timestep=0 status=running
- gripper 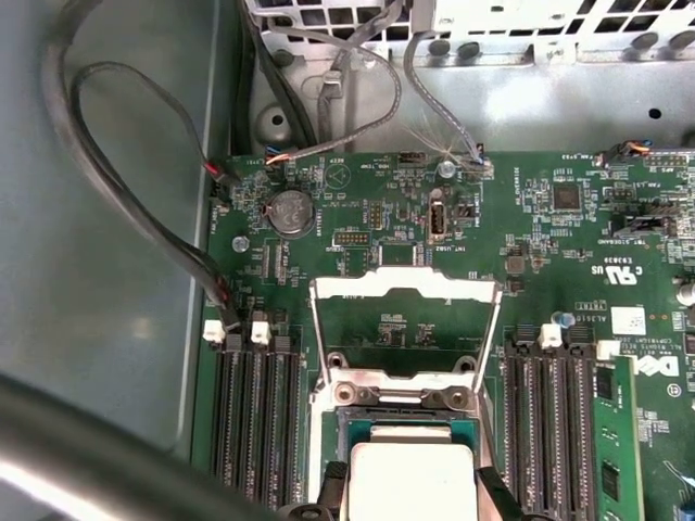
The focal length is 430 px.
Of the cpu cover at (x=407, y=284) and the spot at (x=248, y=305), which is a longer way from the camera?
The spot at (x=248, y=305).
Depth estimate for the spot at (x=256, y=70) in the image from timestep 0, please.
233 millimetres.
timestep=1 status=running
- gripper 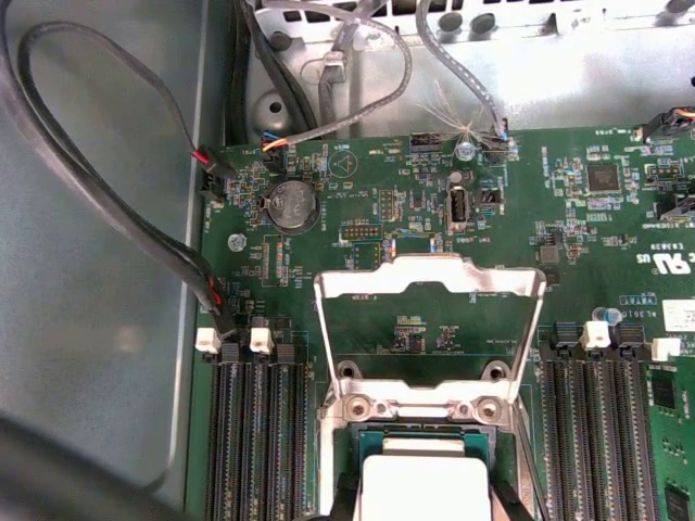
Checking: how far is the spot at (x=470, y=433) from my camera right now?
151 millimetres.
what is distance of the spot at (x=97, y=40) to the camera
115 millimetres.
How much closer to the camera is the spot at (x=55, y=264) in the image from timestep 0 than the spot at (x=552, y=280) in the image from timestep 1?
47 millimetres.
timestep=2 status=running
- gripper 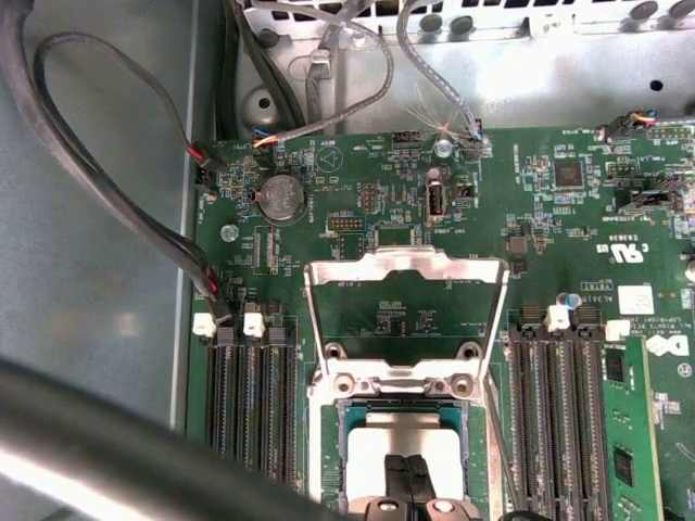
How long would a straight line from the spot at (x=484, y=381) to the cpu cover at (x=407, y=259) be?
76 millimetres.
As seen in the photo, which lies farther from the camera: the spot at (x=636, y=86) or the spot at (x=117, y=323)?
The spot at (x=636, y=86).
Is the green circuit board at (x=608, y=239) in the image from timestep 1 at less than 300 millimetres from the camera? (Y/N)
Y.
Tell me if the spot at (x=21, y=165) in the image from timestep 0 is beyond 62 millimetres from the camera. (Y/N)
Y.
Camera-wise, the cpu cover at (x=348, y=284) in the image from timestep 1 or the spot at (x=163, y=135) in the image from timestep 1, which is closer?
The cpu cover at (x=348, y=284) in the image from timestep 1.
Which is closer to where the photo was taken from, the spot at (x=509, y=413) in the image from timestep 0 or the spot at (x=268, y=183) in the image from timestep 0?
The spot at (x=509, y=413) in the image from timestep 0.
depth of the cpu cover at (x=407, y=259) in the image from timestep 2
123 millimetres.
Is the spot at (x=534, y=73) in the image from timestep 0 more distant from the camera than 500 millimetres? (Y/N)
N.
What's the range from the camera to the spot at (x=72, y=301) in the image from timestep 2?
120 millimetres.
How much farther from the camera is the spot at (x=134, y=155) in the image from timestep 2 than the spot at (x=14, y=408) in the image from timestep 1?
55 millimetres.
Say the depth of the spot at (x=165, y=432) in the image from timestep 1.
157 millimetres.
